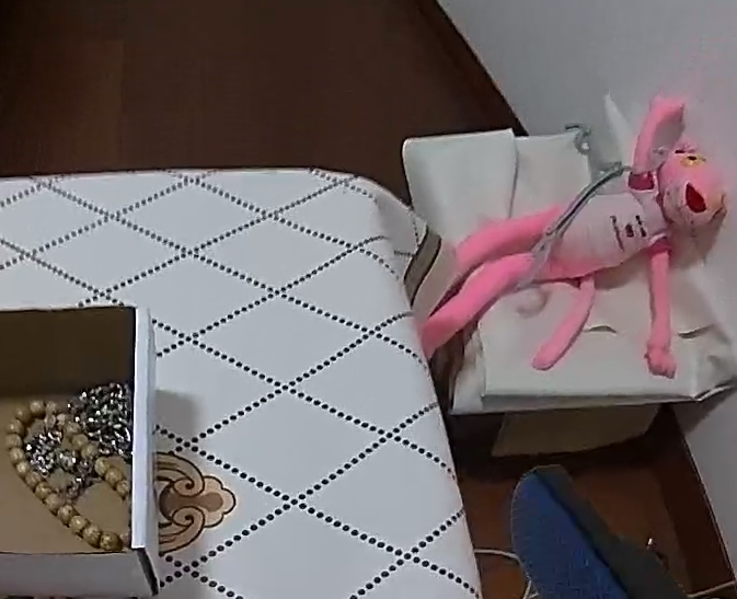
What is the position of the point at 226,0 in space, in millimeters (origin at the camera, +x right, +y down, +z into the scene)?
(-332, -745, 1537)

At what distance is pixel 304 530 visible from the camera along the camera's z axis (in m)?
0.31

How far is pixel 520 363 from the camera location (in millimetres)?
710

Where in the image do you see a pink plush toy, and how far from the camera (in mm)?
(603, 235), 770 mm

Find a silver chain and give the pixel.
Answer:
(100, 416)

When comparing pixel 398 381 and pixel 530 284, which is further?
pixel 530 284

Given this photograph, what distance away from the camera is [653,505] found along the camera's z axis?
2.731 feet

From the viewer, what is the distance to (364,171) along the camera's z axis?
1192mm

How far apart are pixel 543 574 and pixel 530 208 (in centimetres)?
80.6

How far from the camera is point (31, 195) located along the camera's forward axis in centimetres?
42.1

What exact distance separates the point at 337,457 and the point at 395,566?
0.07m

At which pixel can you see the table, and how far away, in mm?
(298, 467), 335 mm

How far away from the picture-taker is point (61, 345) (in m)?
0.30

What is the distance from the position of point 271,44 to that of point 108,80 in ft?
1.23

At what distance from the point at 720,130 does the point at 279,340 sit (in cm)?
62.0

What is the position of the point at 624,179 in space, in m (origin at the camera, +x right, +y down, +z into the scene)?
(0.320, -0.142, 0.782)

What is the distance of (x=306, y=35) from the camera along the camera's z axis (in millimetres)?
1469

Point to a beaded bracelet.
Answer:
(67,499)

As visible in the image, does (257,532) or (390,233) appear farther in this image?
(390,233)

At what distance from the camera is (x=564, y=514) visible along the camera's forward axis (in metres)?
0.10

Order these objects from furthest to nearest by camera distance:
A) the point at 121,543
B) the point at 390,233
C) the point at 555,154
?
the point at 555,154 > the point at 390,233 > the point at 121,543
